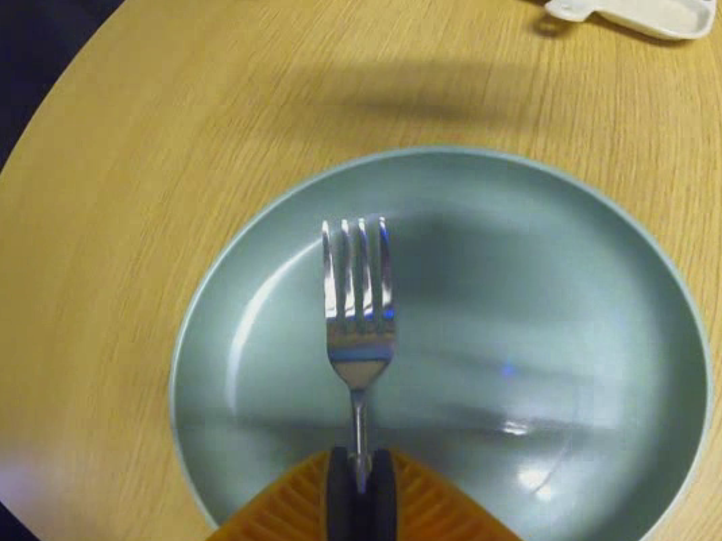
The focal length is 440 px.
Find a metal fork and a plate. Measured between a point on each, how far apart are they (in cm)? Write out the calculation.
Metal fork: pixel (352, 251), depth ≈ 17.4 cm
Plate: pixel (539, 393), depth ≈ 15.3 cm
Difference in the image plane ≈ 9.4 cm
Depth difference = 17.4 − 15.3 = 2.1 cm
Distance = √(difference in the image plane² + depth difference²) = √(9.4² + 2.1²) = 9.6 cm
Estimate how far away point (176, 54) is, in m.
0.270
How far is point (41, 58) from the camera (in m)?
0.497
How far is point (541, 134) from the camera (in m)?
0.183
